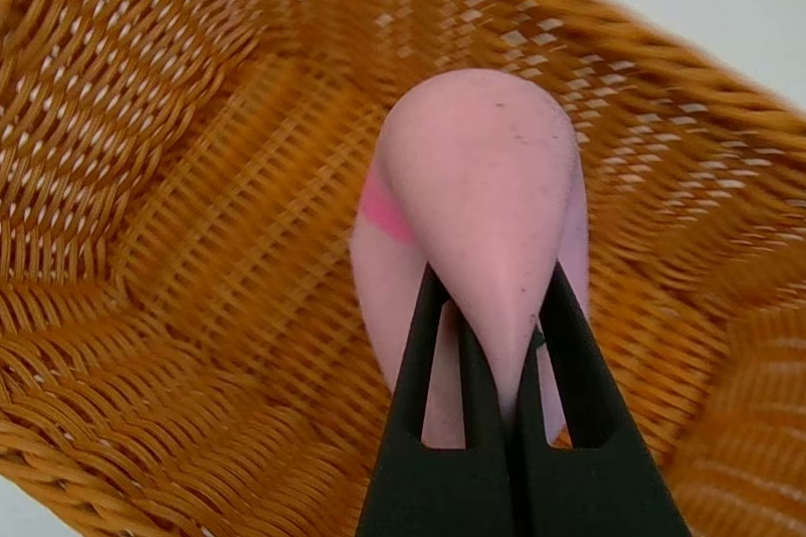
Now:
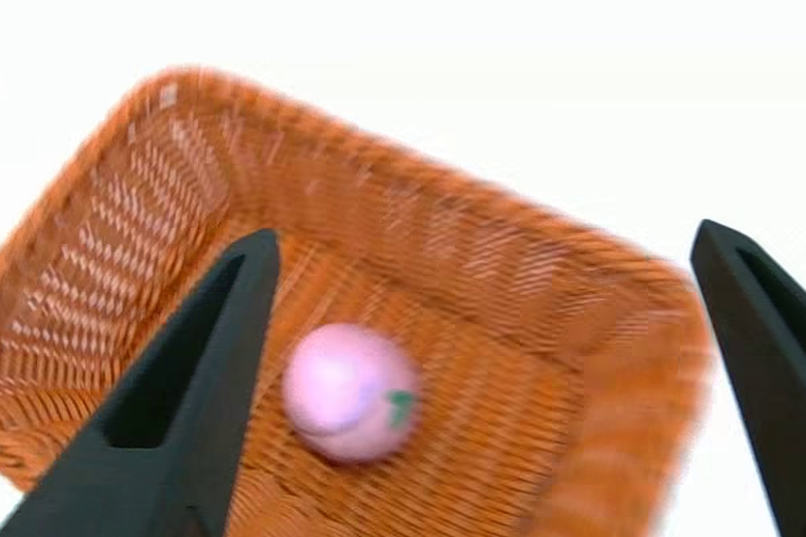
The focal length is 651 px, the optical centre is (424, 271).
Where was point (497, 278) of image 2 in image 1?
[644, 185]
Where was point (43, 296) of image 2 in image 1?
out of view
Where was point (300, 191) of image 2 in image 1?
[368, 28]
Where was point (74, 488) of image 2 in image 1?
on the gripper
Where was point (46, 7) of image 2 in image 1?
out of view
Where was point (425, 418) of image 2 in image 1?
hidden
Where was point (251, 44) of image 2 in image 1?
out of view
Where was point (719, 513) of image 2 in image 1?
out of view
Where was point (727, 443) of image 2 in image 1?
out of view
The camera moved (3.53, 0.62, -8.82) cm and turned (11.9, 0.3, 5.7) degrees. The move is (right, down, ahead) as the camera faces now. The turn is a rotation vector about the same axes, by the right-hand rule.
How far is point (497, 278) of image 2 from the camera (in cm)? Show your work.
Match in image 1: (644, 185)
Lens distortion: small
Corrected for the turn = (644, 185) rotated by (-11.9, -0.3, -5.7) degrees = (635, 300)
Disparity in x = 635 - 497 = 138 px
Pixels from centre = 635 - 424 = 211 px
Depth = (focal length × move right - pixels from centre × move ahead) / disparity = (651 × 3.53 - 211 × (-8.82)) / 138 = (2298.03 - (-1861.02)) / 138 = 4159.05 / 138 = 30.1 cm
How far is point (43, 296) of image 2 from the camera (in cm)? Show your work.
Match in image 1: out of view, so can't triangulate
Depth by eye ≈ 27.6 cm
